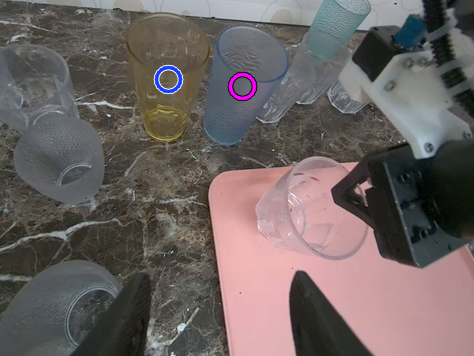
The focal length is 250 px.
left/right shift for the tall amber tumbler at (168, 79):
4.5 cm left
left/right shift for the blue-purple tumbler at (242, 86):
2.8 cm right
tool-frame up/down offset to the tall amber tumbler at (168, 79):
3.5 cm up
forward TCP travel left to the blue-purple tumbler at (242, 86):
19.5 cm
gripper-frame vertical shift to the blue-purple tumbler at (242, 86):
2.5 cm up
